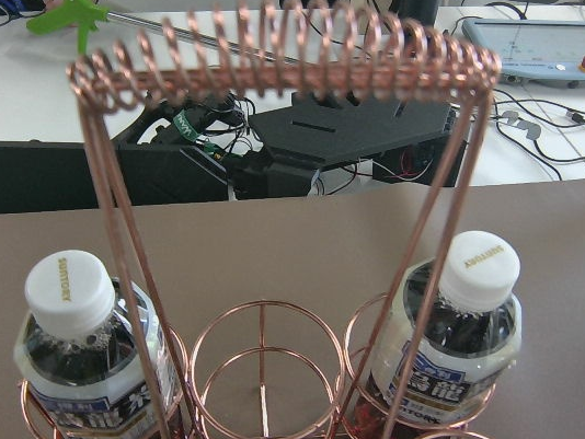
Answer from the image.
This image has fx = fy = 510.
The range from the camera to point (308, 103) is 64 cm.
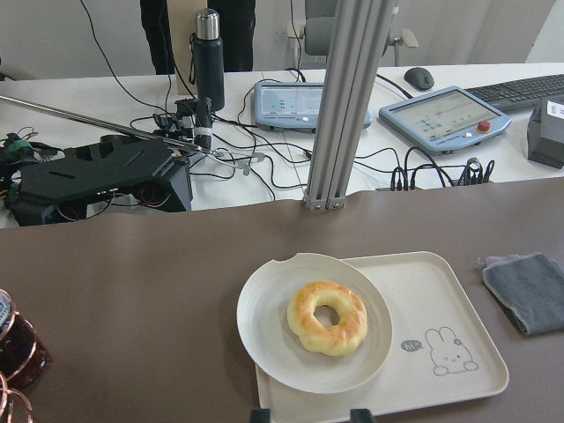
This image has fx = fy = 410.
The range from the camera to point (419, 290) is 53 cm.
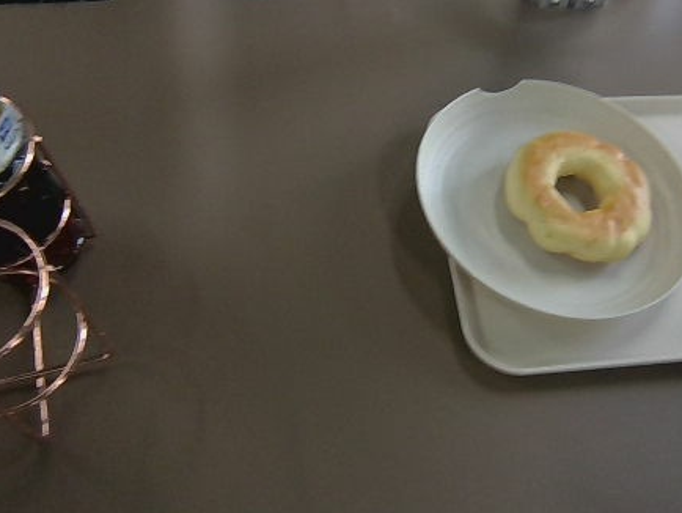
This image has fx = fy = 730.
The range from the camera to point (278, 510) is 43 cm.
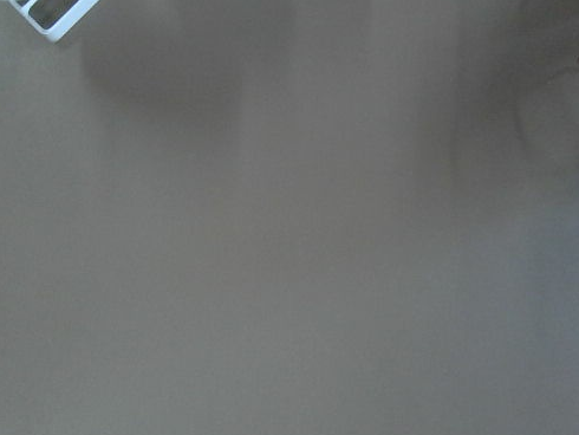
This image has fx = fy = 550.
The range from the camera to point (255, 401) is 38 cm.
